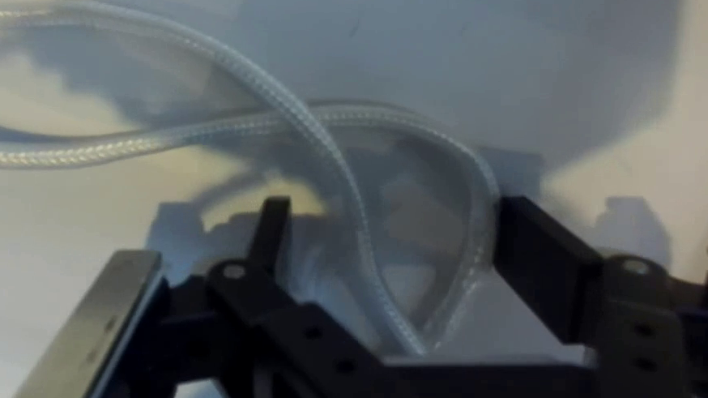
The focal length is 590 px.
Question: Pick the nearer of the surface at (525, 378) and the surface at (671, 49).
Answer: The surface at (525, 378).

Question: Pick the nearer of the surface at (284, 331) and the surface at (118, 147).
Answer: The surface at (284, 331).

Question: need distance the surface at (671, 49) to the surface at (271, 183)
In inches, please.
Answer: 4.4 inches.

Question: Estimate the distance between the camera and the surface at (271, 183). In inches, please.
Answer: 6.4 inches.

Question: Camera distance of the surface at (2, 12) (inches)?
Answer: 5.6 inches.

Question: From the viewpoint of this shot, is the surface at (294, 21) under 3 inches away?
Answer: No.

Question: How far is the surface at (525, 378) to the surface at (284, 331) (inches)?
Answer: 1.5 inches.

